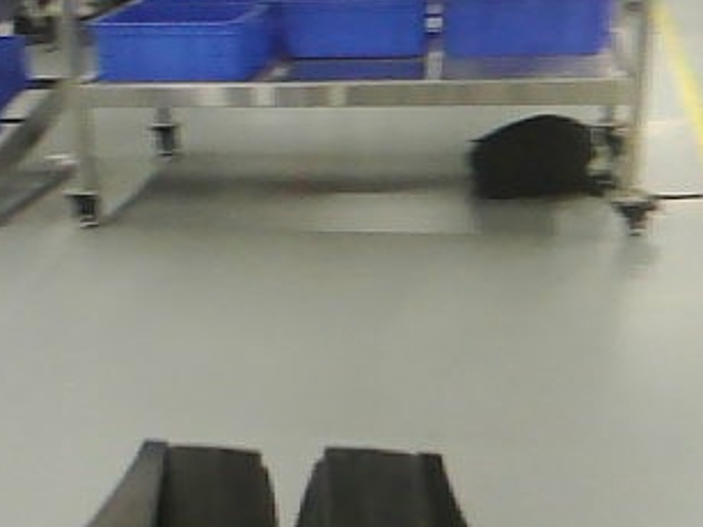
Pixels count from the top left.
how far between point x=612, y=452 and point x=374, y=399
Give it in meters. 0.42
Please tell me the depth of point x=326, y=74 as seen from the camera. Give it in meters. 2.91
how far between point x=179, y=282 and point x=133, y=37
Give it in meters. 0.70
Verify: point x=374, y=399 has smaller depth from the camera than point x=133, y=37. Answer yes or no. yes
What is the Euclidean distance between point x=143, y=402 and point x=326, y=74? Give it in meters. 1.16
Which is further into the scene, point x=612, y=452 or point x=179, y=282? point x=179, y=282
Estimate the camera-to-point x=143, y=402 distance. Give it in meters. 2.08
